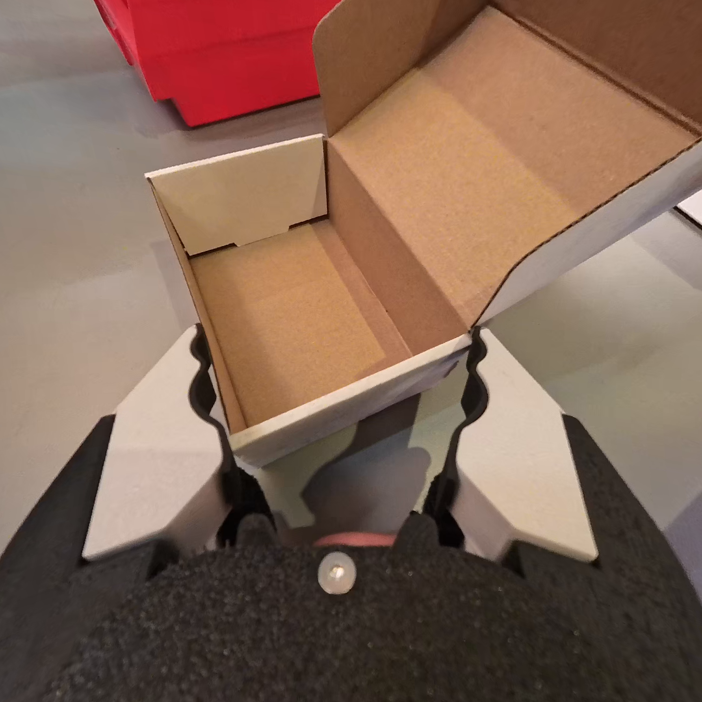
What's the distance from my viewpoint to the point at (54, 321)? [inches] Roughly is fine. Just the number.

7

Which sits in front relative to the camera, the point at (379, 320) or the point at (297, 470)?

point at (297, 470)

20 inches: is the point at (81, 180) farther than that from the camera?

No.

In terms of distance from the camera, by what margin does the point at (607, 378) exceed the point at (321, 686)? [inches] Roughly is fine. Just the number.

6

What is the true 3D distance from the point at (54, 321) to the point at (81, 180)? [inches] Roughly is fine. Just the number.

5

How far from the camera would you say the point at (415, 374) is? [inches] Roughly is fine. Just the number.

5

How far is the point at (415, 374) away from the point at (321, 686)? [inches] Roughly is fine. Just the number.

4

